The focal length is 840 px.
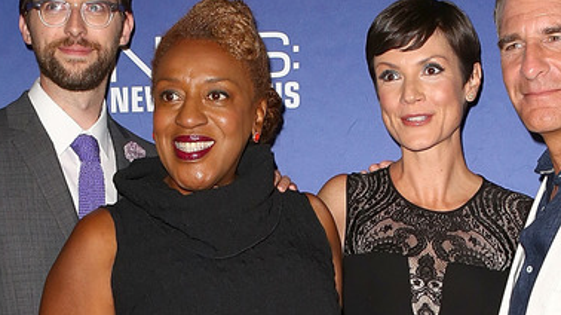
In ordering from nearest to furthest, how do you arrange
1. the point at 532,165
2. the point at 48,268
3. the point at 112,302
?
1. the point at 112,302
2. the point at 48,268
3. the point at 532,165

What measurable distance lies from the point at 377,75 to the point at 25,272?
116 cm

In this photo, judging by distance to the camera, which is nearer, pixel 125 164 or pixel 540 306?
pixel 540 306

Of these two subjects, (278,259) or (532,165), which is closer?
(278,259)

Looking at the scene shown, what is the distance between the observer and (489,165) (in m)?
3.12

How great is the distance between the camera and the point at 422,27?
2.44m

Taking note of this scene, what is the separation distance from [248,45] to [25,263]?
2.69ft

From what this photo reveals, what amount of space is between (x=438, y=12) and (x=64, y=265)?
1.36 meters

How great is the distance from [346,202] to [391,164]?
0.77ft

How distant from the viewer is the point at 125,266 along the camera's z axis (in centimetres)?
166

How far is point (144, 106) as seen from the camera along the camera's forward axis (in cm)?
322

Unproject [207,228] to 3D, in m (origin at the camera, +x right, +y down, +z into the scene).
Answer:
(-0.15, 0.15, 1.75)

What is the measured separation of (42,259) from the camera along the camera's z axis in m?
2.12

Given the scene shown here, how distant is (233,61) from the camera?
1.82 meters

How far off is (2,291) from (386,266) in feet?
3.41

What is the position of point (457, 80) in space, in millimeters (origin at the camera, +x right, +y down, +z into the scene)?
(512, -219, 2486)

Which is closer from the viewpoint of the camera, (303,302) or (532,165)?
(303,302)

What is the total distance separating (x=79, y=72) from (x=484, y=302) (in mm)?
1289

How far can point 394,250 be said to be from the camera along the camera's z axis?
2361 mm

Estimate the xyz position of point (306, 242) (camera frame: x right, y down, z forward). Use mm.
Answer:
(58, 192, 1876)

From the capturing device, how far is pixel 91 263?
5.44 ft

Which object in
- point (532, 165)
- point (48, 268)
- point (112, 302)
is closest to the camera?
point (112, 302)

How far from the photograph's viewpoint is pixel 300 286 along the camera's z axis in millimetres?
1782
